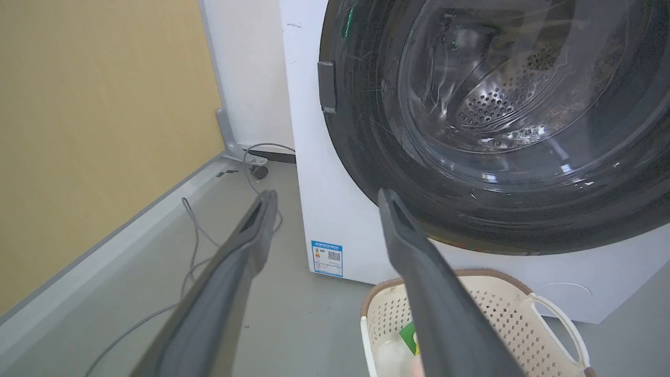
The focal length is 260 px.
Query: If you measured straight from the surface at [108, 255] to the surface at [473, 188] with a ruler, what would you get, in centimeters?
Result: 93.7 centimeters
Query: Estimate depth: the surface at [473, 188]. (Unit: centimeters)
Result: 37.9 centimeters
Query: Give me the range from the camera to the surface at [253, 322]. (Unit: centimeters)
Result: 56.2 centimeters
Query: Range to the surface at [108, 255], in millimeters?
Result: 713 millimeters
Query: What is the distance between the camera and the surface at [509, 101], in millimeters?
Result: 349 millimeters
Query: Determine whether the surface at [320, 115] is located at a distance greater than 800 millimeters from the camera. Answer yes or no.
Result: no
